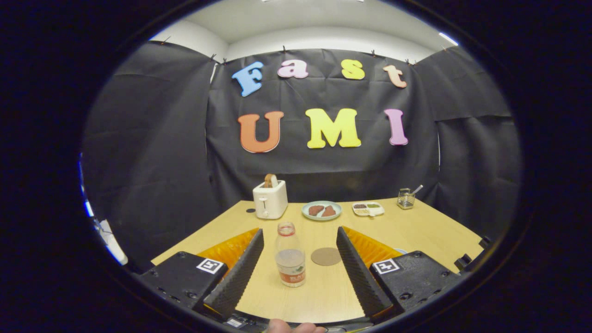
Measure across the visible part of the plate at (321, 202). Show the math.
Real size ≈ 19.9 cm
Opposite edges: (301, 210), (341, 210)
Size in the image = 341 − 301 = 40 px
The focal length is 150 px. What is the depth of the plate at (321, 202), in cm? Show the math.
Depth = focal length × real size ÷ size in the image = 150 × 19.9 ÷ 40 = 74.6 cm
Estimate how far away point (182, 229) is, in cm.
62.6
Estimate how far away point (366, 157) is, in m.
0.877
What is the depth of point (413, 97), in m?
0.766
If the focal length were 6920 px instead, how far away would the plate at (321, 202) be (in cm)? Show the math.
Depth = focal length × real size ÷ size in the image = 6920 × 19.9 ÷ 40 = 3442.7 cm
